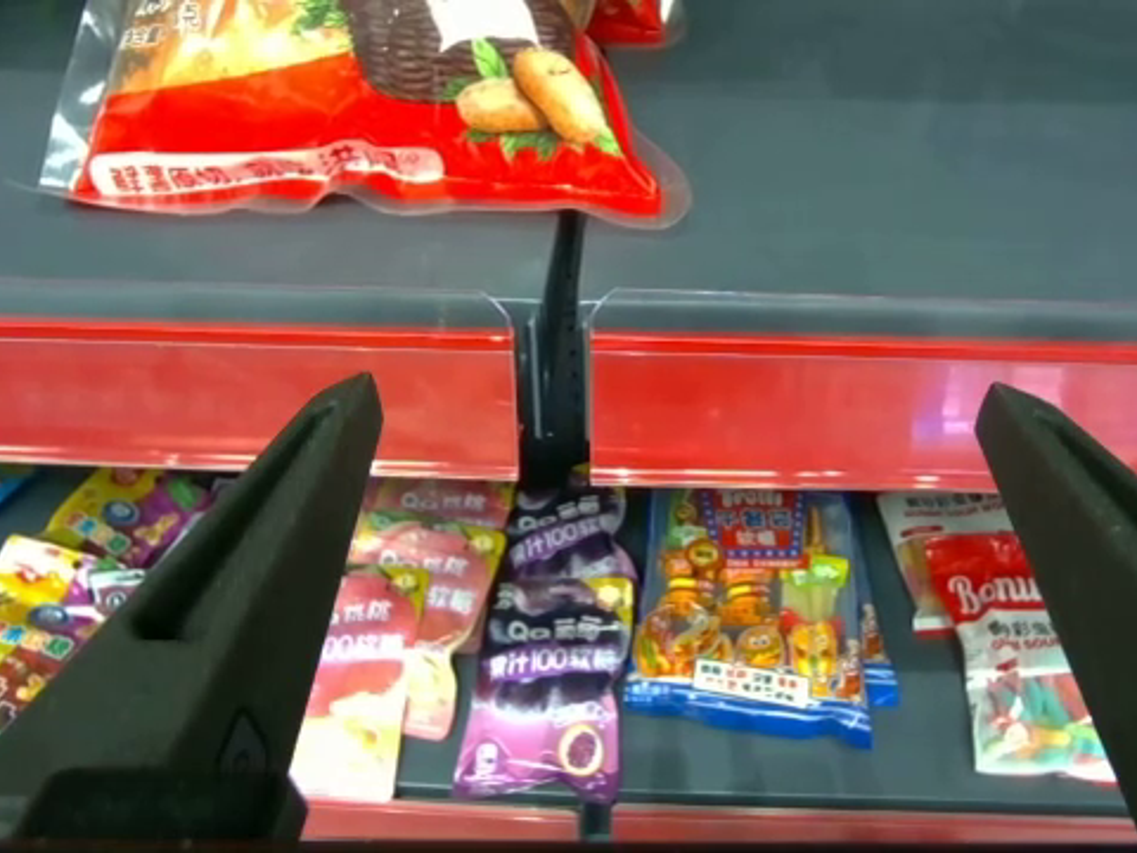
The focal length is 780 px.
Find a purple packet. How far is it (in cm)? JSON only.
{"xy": [541, 730], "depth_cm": 55.1}
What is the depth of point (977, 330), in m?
0.21
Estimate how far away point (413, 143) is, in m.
0.24
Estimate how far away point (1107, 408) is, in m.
0.22
